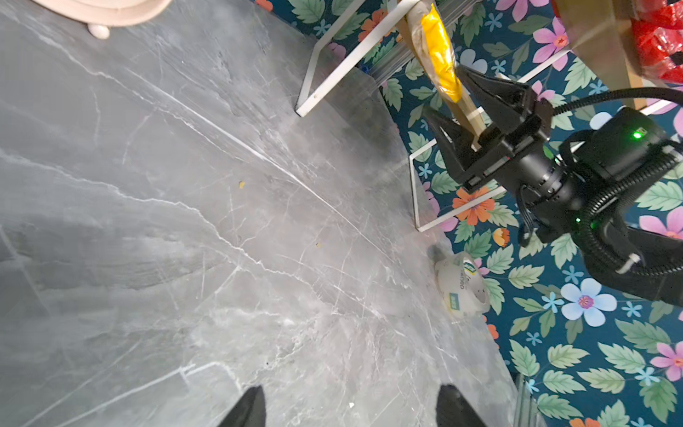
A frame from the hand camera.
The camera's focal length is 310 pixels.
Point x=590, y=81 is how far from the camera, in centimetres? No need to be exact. 55 cm
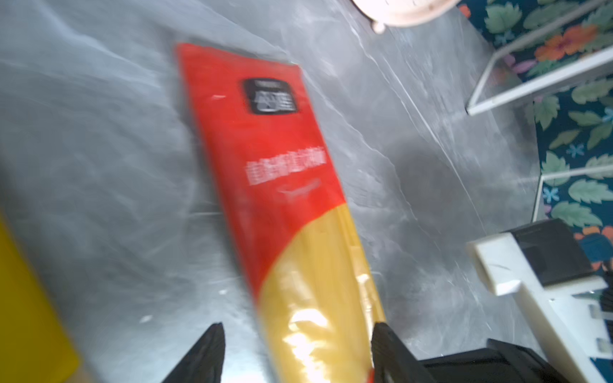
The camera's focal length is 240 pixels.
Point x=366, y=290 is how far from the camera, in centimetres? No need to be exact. 17 cm
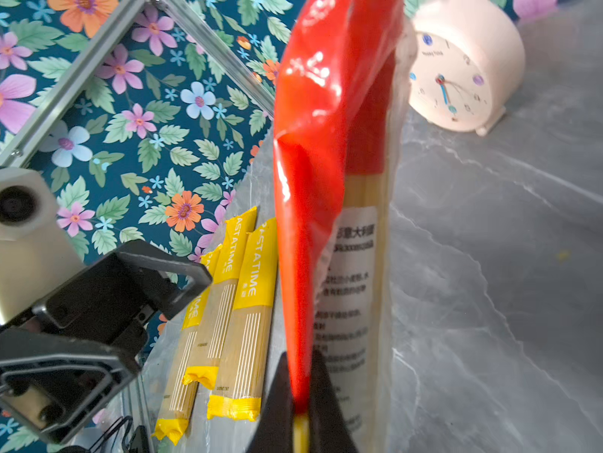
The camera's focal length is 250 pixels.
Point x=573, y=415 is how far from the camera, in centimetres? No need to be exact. 16 cm
